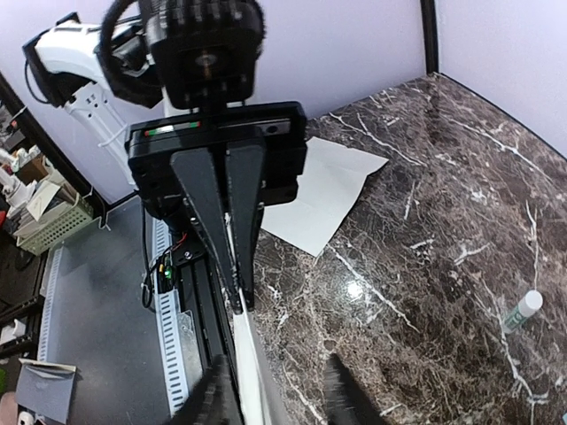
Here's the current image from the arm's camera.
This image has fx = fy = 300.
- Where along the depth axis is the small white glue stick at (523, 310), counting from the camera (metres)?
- 0.247 metres
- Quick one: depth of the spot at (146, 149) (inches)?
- 5.5 inches
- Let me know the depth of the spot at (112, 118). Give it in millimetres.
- 411 millimetres
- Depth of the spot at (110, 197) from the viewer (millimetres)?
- 741 millimetres
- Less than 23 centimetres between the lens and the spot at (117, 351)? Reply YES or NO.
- NO
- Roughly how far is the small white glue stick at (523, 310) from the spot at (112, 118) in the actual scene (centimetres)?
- 61.0 centimetres
